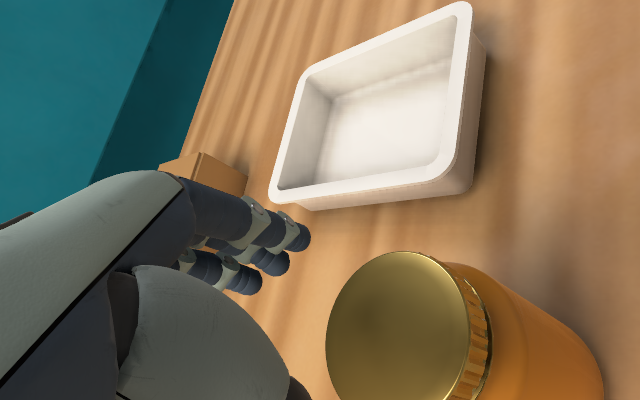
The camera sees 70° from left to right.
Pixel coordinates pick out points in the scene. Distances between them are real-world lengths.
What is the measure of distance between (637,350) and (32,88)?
4.006 ft

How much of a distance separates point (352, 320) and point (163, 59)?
152.2cm

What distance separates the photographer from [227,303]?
0.278 feet

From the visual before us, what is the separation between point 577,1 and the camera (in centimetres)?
34.8

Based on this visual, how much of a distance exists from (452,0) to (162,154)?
3.987 feet

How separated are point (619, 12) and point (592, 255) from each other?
179 millimetres

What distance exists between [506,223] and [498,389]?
170mm

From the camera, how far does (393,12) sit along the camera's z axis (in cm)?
50.7

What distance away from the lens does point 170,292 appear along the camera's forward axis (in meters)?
0.08

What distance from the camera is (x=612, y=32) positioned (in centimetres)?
31.8

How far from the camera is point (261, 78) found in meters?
0.67

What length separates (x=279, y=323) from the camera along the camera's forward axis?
1.422 ft

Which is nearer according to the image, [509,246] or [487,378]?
[487,378]

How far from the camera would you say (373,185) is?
348 millimetres

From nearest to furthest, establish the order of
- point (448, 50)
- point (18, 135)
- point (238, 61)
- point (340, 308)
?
1. point (340, 308)
2. point (448, 50)
3. point (238, 61)
4. point (18, 135)

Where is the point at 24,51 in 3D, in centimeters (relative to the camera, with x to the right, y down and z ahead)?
(-68.6, -34.5, 105.8)

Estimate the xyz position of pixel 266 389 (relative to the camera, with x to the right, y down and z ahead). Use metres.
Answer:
(-0.010, 0.035, 0.083)

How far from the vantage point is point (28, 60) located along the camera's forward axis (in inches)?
41.80

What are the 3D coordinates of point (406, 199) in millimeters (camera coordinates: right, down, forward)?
(72, 0, 379)

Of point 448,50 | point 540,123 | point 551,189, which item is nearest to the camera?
point 551,189

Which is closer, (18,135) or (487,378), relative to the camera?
(487,378)

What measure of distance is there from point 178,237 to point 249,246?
79 mm

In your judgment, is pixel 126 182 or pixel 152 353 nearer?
pixel 152 353
